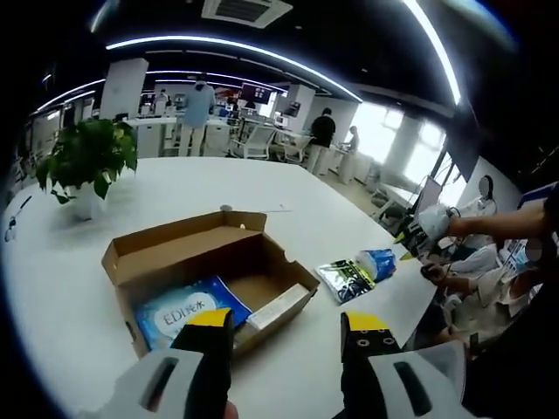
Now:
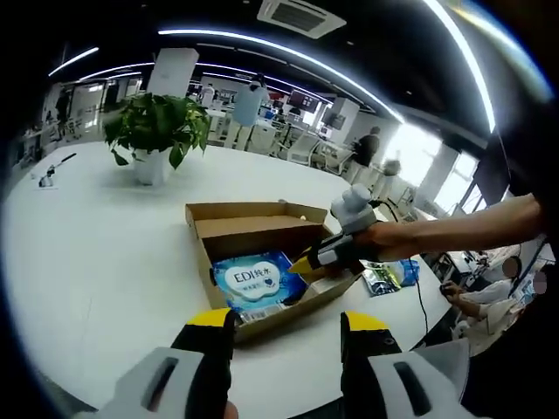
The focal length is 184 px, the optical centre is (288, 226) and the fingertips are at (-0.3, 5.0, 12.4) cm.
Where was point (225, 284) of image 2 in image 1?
[156, 328]
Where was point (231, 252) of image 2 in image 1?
[161, 288]
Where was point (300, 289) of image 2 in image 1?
[243, 319]
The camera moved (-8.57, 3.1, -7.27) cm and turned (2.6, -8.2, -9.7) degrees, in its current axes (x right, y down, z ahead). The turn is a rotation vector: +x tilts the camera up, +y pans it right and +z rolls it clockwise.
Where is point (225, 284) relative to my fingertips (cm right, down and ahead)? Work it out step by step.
Match in image 1: (156, 328)
Lens distortion: too large to triangulate
Depth ≈ 28.3 cm
Right of the camera ≈ -10.3 cm
Down from the camera ≈ 9.5 cm
Offset = (right, down, depth) − fingertips = (-10.3, 9.5, 28.3) − (-0.3, 5.0, 12.4) = (-10.0, 4.5, 15.9) cm
Is that point where the fingertips would close? no
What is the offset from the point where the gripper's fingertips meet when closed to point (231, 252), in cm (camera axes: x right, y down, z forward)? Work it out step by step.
Match in image 1: (161, 288)
Lens distortion: too large to triangulate
Depth ≈ 32.5 cm
Right of the camera ≈ -10.3 cm
Down from the camera ≈ 4.8 cm
Offset = (right, down, depth) − fingertips = (-10.3, 4.8, 32.5) − (-0.3, 5.0, 12.4) = (-10.0, -0.2, 20.1) cm
Is that point where the fingertips would close? no
